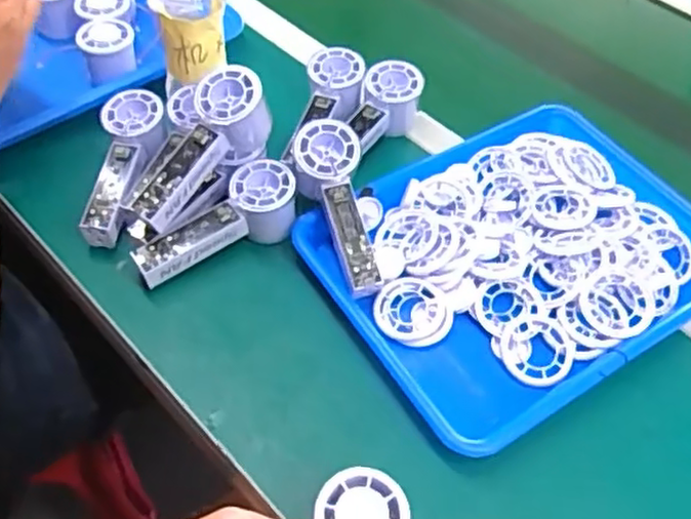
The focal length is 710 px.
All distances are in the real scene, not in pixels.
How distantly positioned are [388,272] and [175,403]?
20.4 cm

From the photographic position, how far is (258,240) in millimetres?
633

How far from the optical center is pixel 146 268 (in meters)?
0.577

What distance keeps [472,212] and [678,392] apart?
221mm

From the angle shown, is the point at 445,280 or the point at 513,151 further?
the point at 513,151

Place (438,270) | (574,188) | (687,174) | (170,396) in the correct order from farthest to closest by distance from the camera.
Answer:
(687,174) → (574,188) → (438,270) → (170,396)

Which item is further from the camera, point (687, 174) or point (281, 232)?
point (687, 174)

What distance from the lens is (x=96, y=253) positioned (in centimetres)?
61.2

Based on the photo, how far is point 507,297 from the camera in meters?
0.602

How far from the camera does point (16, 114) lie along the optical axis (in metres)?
0.685

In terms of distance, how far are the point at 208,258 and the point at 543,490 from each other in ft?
1.076

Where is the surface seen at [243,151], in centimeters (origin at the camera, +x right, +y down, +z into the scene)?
(-9.0, -9.6, 61.6)

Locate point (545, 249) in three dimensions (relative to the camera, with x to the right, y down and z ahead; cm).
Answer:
(17.5, -0.9, 62.8)

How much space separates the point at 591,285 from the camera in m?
0.604

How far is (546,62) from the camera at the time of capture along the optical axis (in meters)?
0.853

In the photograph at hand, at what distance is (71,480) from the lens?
885mm

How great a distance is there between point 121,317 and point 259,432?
0.151 meters

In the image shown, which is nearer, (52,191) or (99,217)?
(99,217)

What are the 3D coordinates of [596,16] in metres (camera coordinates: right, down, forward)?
(0.405, -0.393, 1.147)

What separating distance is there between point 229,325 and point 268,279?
0.058 meters

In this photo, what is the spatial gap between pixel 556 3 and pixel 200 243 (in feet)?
2.716

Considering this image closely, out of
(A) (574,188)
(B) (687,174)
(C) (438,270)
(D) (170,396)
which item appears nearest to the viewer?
(D) (170,396)

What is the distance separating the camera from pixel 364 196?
64.3 cm
